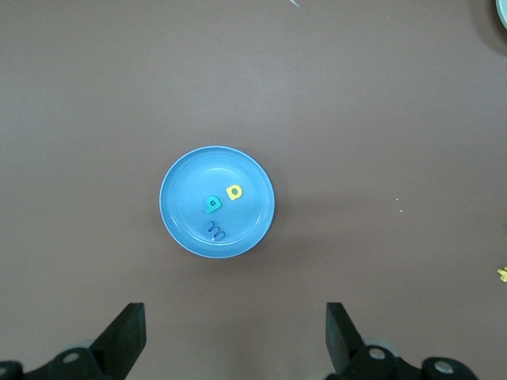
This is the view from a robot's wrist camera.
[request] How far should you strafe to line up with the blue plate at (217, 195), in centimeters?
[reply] 5.8 centimeters left
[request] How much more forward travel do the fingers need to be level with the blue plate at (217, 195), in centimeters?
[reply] Around 38.3 centimeters
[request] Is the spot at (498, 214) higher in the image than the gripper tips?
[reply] Yes
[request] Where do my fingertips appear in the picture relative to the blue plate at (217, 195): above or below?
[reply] Below
